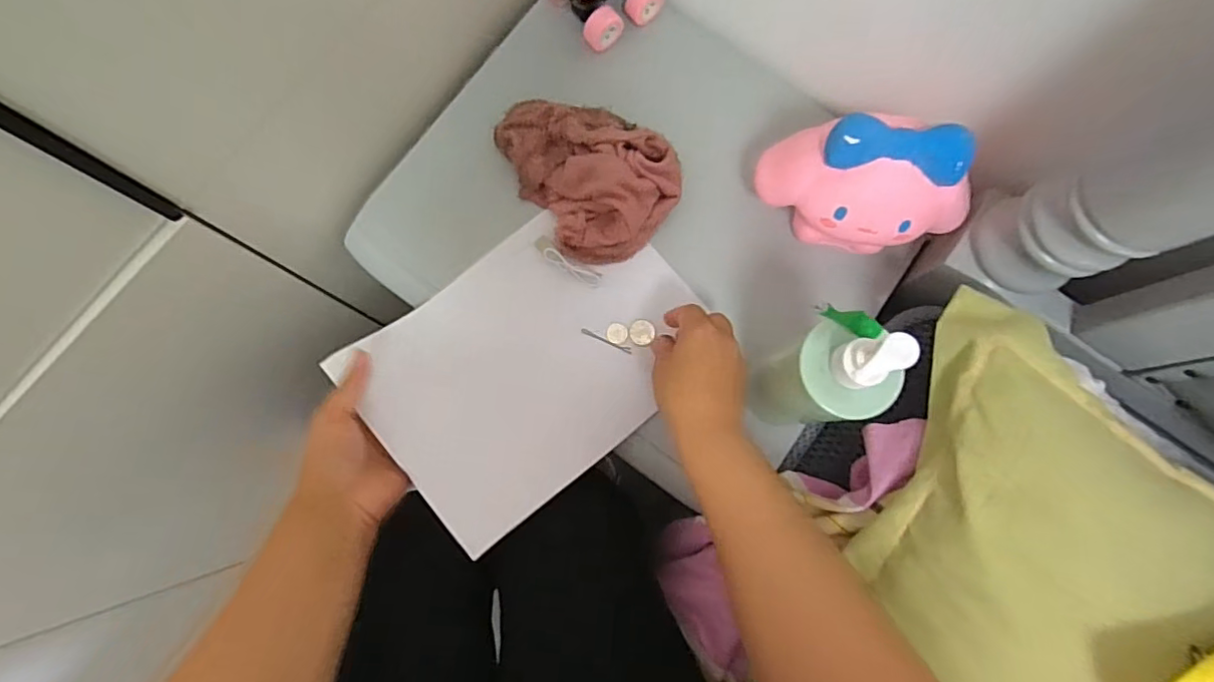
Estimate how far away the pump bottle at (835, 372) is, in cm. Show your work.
Endpoints: (763, 364), (915, 364)
True size: about 11.0 cm
Size in the image = 915 - 763 = 152 px
Focal length: about 580 px
Depth = focal length * true size / size in the image = 580 * 11.0 / 152 = 42.0 cm
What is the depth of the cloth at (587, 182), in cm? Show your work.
Endpoints: (500, 154), (677, 154)
True size: about 15.8 cm
Size in the image = 677 - 500 = 177 px
Depth = focal length * true size / size in the image = 580 * 15.8 / 177 = 51.8 cm
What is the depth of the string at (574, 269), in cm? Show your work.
Endpoints: (541, 251), (600, 282)
True size: about 6.0 cm
Size in the image = sqrt((600 - 541)^2 + (282 - 251)^2) = 67 px
Depth = focal length * true size / size in the image = 580 * 6.0 / 67 = 51.9 cm
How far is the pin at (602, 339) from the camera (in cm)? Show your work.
Endpoints: (580, 330), (631, 351)
True size: about 5.0 cm
Size in the image = sqrt((631 - 580)^2 + (351 - 330)^2) = 55 px
Depth = focal length * true size / size in the image = 580 * 5.0 / 55 = 52.7 cm
